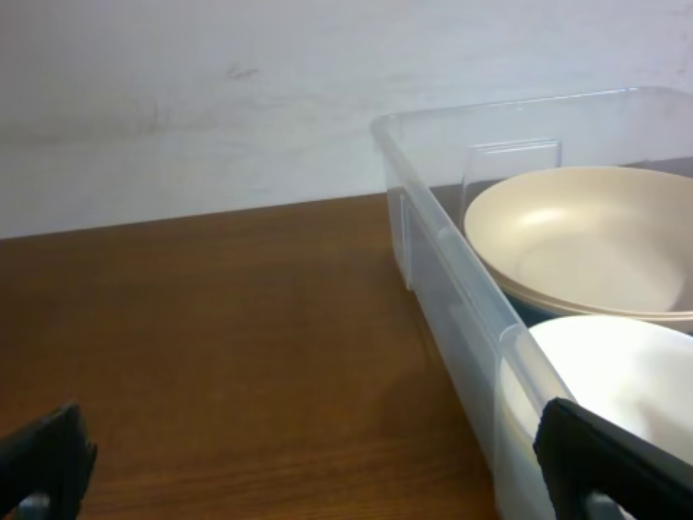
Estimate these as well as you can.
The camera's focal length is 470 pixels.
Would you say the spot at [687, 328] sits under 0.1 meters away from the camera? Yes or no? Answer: no
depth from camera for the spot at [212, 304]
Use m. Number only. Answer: 0.436
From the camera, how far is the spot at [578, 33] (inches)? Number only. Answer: 22.5
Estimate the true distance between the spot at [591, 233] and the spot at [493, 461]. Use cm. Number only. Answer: 24.0
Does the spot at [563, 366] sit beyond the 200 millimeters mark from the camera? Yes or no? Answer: yes
